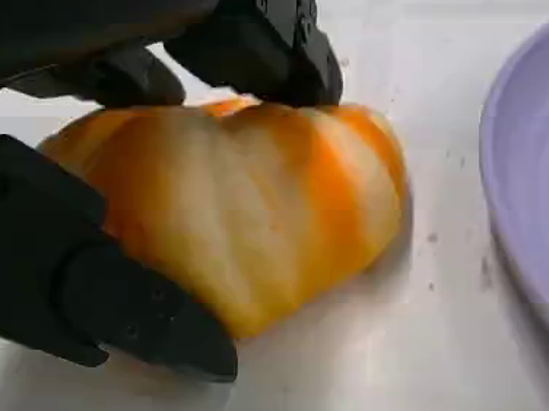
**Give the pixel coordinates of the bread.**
[246, 201]

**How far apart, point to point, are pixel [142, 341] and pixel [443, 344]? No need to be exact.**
77 mm

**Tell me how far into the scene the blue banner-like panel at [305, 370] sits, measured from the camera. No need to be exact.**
Not in frame

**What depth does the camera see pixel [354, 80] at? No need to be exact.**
223 mm

